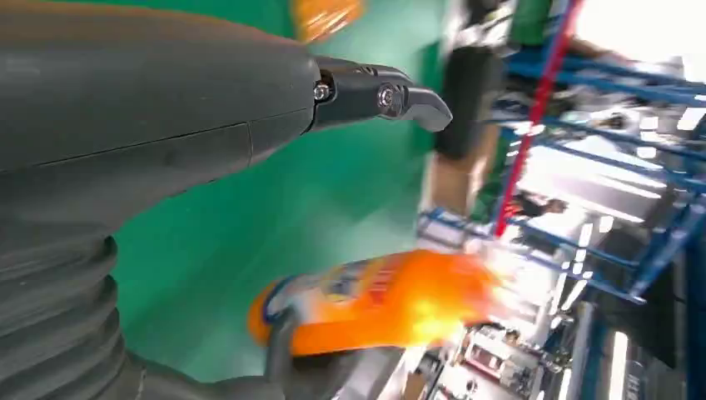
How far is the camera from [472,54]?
2.734 ft

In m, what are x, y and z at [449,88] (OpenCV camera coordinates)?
(0.223, -0.277, 0.867)

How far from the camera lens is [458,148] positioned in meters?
0.935

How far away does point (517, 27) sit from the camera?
2294mm

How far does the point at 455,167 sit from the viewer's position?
104.7cm

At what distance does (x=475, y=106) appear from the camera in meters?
0.867

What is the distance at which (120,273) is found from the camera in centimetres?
32.8

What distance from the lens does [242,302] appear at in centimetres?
50.4

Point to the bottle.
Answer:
(392, 299)

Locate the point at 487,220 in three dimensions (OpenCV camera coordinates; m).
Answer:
(1.227, 0.171, 3.391)

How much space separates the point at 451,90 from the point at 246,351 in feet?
2.351

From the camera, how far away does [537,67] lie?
95.35 inches
